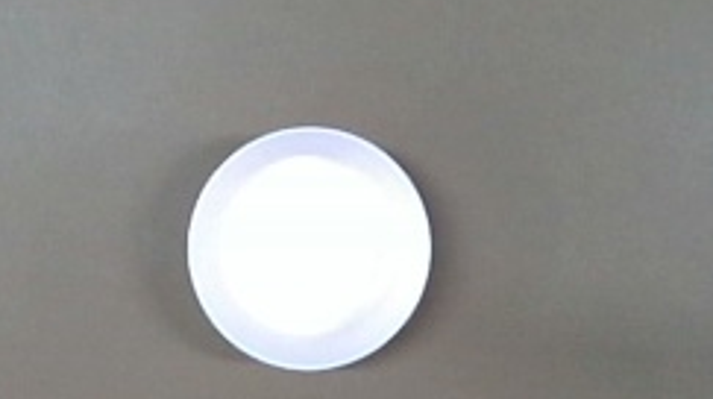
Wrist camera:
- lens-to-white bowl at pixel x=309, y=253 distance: 60 cm.
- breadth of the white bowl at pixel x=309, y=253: 13 cm.
